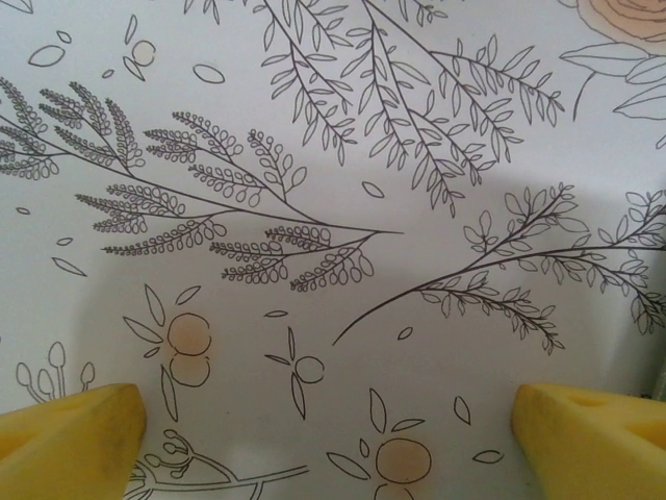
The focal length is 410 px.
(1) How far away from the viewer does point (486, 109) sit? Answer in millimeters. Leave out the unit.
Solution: 93
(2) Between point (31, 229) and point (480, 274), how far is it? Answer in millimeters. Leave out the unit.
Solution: 107
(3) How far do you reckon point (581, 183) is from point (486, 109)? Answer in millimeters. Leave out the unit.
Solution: 28
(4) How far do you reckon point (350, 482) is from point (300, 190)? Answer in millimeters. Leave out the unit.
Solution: 69
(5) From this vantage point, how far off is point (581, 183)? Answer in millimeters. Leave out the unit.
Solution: 92
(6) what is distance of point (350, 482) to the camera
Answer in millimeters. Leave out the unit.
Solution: 94
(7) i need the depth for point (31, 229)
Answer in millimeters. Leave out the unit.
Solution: 97
